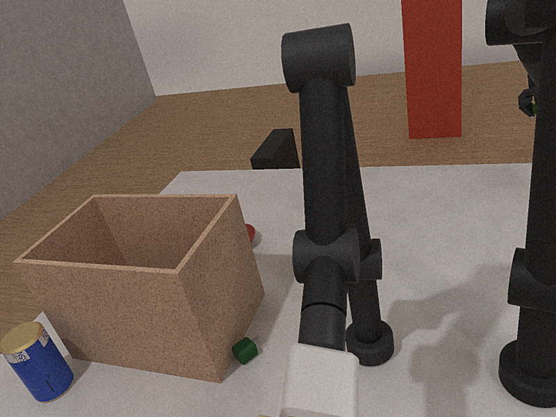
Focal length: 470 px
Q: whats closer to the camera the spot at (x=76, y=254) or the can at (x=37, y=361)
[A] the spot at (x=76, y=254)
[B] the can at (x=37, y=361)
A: [B]
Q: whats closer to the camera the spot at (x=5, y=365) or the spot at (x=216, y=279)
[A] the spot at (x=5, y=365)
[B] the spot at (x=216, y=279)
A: [B]
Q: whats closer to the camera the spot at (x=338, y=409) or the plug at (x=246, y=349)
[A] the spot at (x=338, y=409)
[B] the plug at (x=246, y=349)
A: [A]
